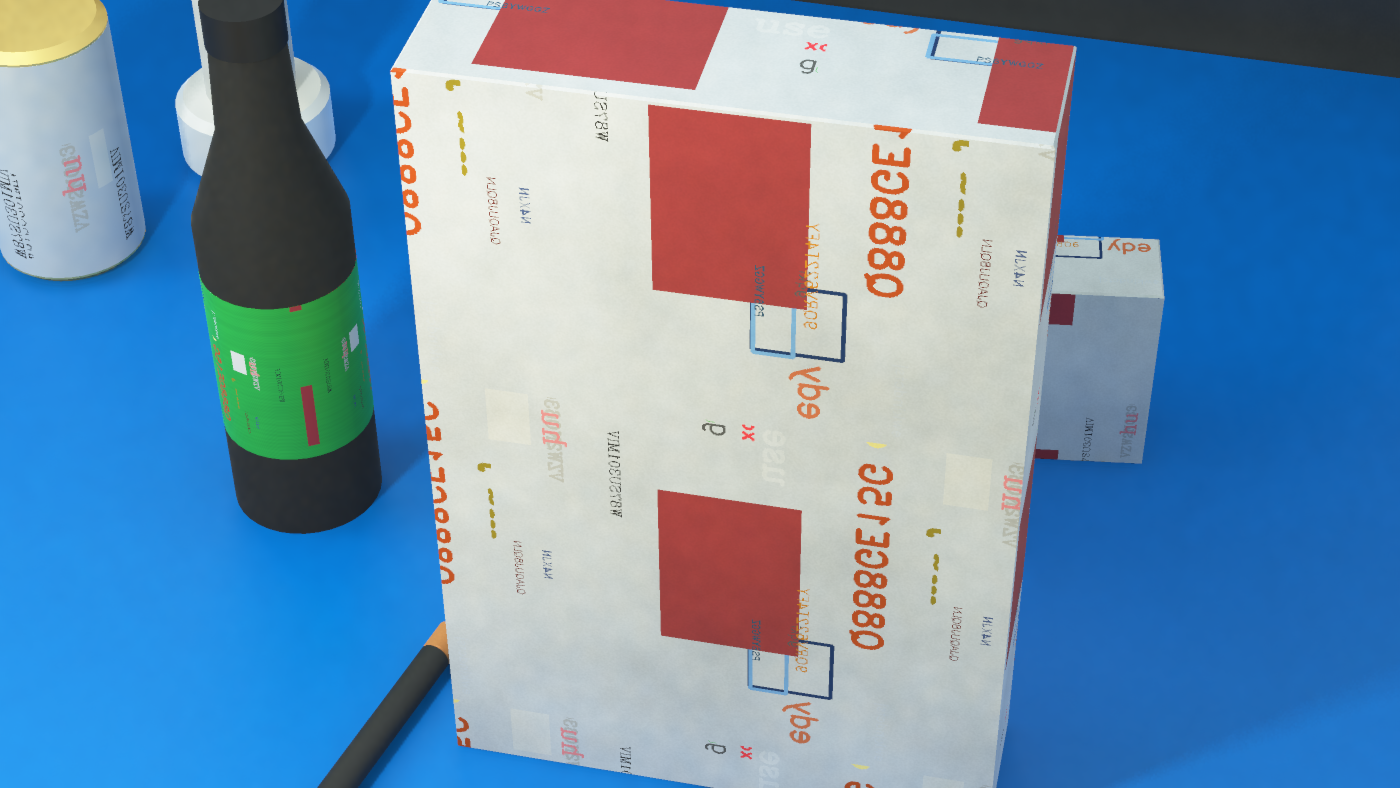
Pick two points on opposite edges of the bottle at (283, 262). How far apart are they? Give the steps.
Actual size ≈ 5.9 cm
Endpoints: (199, 273), (355, 254)
Size in pixels = √((355 - 199)² + (273 - 254)²) = 157 px
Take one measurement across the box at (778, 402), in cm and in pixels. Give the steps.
Actual size ≈ 19.9 cm
Endpoints: (420, 366), (1037, 429)
Size in pixels = √((1037 - 420)² + (429 - 366)²) = 620 px
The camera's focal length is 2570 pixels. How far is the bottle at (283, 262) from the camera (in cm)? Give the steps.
Depth = focal length × actual size / size in pixels = 2570 × 5.9 / 157 = 96.6 cm
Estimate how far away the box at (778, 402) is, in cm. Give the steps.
Depth = focal length × actual size / size in pixels = 2570 × 19.9 / 620 = 82.5 cm
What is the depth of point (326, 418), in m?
1.003
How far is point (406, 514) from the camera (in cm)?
104.5
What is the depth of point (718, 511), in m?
0.843
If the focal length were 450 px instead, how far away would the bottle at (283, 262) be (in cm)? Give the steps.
Depth = focal length × actual size / size in pixels = 450 × 5.9 / 157 = 16.9 cm
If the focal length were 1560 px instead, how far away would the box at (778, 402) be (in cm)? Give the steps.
Depth = focal length × actual size / size in pixels = 1560 × 19.9 / 620 = 50.1 cm
